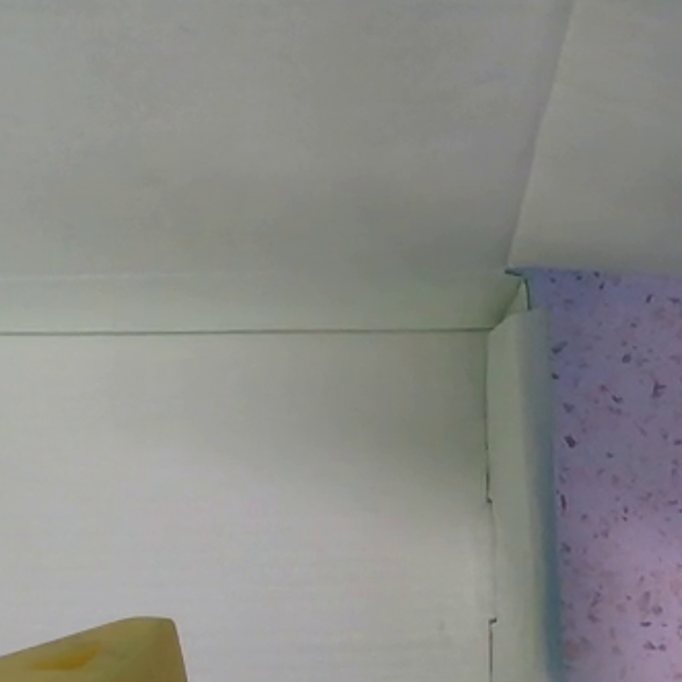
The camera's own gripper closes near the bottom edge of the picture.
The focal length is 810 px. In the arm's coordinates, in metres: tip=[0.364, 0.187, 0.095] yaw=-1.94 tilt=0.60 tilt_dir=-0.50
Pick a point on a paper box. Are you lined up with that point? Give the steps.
Paper box: at (180, 155)
Where the gripper would land if lowered vertically: (423, 571)
Offset right in the image ≈ -0.035 m
Offset up in the image ≈ 0.064 m
Image right, in the arm's axes = (cos(yaw), sin(yaw)) = (cos(-1.94), sin(-1.94)) = (-0.361, -0.933)
Image up, in the arm's axes = (-sin(yaw), cos(yaw)) = (0.933, -0.361)
Move = offset right × image right + offset up × image up = -0.035 × (-0.361, -0.933) + 0.064 × (0.933, -0.361) = (0.072, 0.010) m
Goal = tip + move = (0.364, 0.187) + (0.072, 0.010) = (0.436, 0.197) m
Distance to move = √(0.072² + 0.010²) = 0.073 m
Lined up (within 0.02 m)? 0.073 ≥ 0.02, so no
